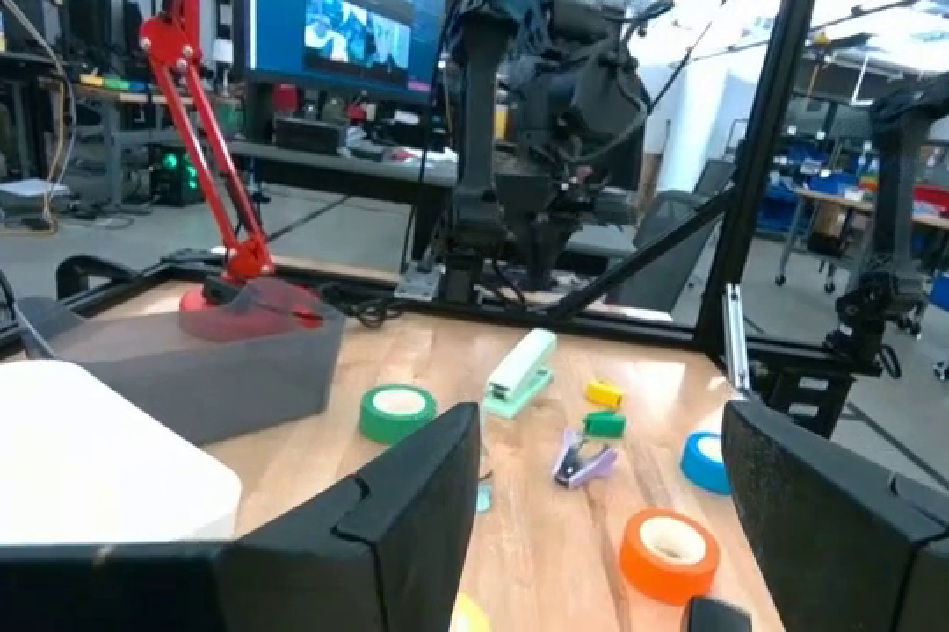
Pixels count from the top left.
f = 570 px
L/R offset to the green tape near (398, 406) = left: 13 centimeters
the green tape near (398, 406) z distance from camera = 47 centimeters
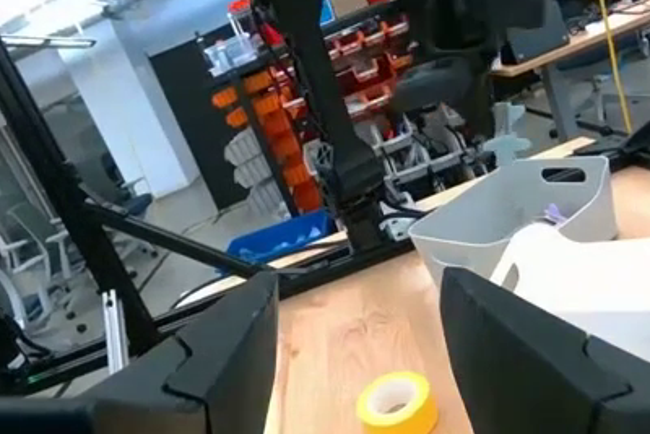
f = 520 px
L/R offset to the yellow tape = right: 6 centimeters
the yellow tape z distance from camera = 40 centimeters
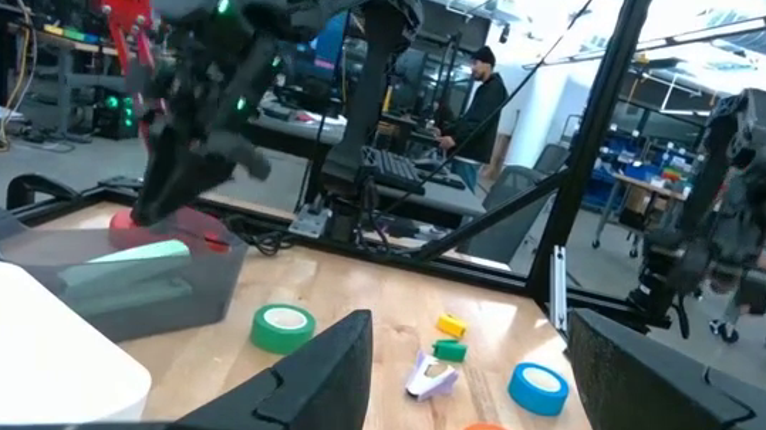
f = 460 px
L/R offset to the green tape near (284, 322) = left: 15 centimeters
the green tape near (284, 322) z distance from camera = 47 centimeters
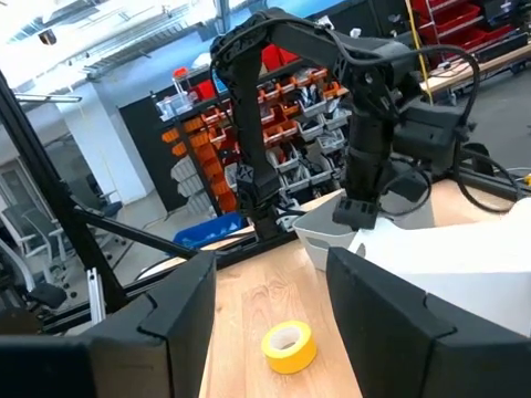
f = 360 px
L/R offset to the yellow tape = right: 5 centimeters
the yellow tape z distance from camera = 44 centimeters
